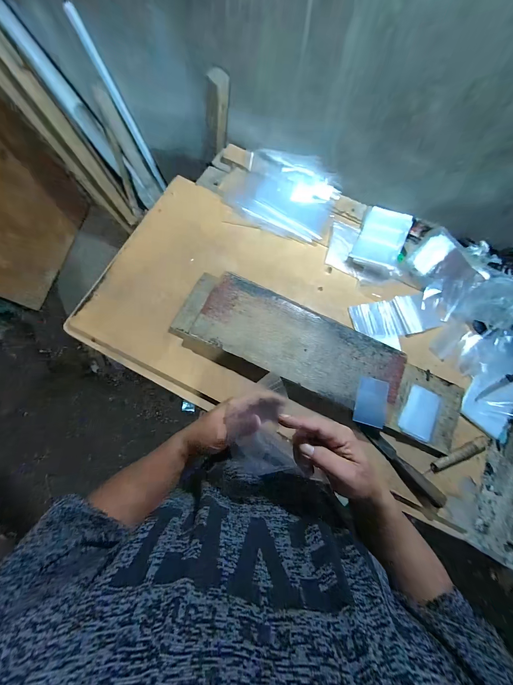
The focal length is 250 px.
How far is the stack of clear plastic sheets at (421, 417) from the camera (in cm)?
56.0
